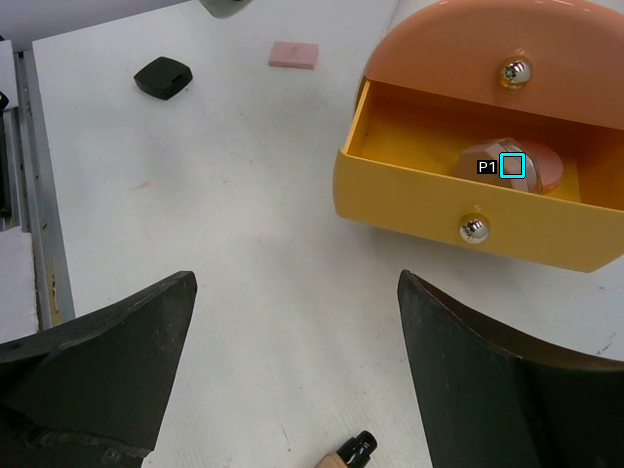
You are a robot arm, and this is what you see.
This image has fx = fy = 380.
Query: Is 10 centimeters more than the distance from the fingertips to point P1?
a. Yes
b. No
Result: b.
